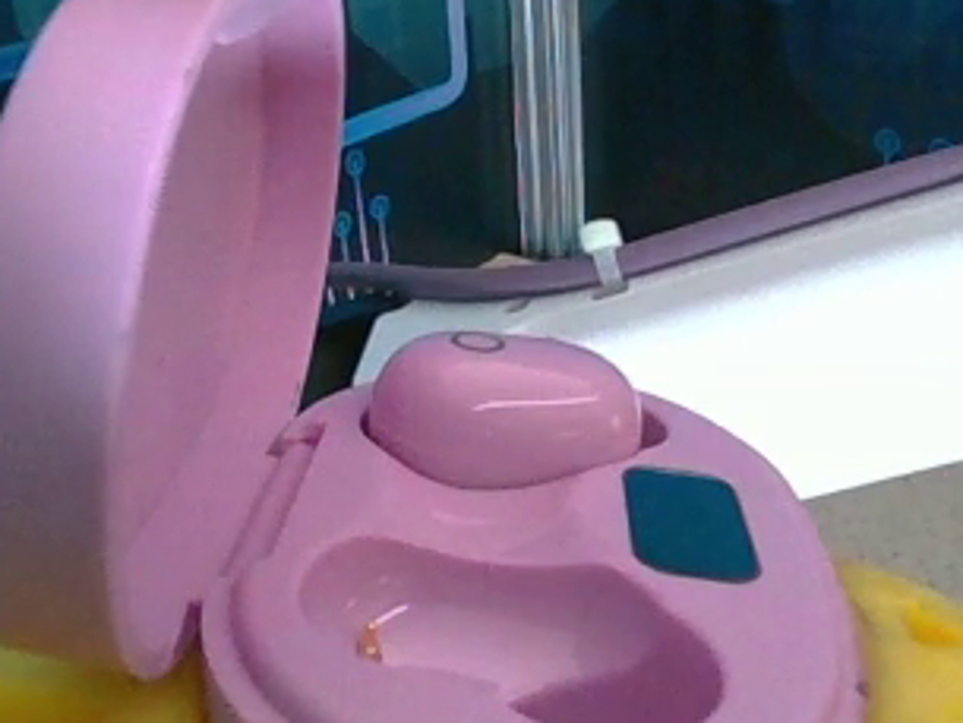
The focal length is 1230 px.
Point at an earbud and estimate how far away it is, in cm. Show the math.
Position in the image: (484, 412)
Endpoints: (370, 410), (639, 410)
Size in pixels = 639 − 370 = 269 px
Physical size ≈ 2.0 cm
Distance from the camera = focal length × physical size / size in pixels = 1230 × 2.0 / 269 = 9.1 cm
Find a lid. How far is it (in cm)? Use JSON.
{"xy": [83, 563], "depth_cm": 5.5}
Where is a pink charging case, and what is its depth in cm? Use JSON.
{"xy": [519, 623], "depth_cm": 7.5}
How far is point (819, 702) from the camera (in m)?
0.06
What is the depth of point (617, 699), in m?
0.07
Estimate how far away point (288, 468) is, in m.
0.08
